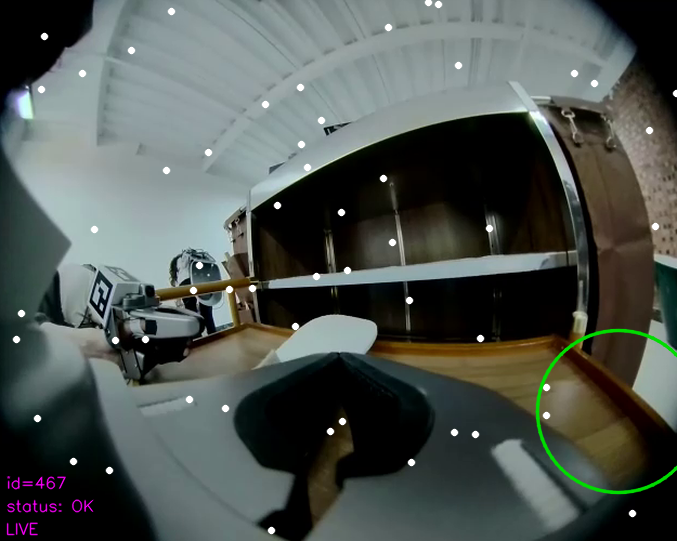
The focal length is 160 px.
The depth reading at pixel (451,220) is 53.9 cm.
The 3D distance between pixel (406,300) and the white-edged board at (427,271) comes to 46.6 cm.
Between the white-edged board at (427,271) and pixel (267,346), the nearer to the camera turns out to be the white-edged board at (427,271).
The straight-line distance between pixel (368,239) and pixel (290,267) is 36.8 cm.
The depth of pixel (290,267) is 63.9 cm.
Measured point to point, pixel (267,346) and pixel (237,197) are 340.7 cm apart.
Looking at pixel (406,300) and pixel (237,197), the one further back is pixel (237,197).
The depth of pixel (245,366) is 21.8 cm.
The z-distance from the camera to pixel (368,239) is 73.9 cm.
